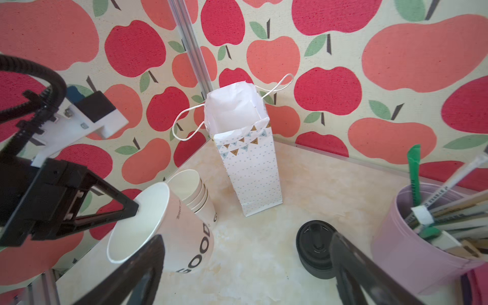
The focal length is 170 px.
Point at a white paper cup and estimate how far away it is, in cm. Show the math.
Location: (185, 183)
Opposite edges: (178, 173), (196, 197)
Size in the image = √((196 - 178)² + (197 - 173)²) = 30 px
Actual size ≈ 7.4 cm
Depth = focal length × actual size / size in the image = 170 × 7.4 / 30 = 41.9 cm
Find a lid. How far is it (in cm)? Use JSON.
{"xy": [316, 232], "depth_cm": 35.5}
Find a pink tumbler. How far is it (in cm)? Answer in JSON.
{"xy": [422, 267], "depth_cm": 26.3}
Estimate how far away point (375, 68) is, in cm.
40.7
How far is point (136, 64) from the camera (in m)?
0.56
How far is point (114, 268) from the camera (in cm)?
47.3
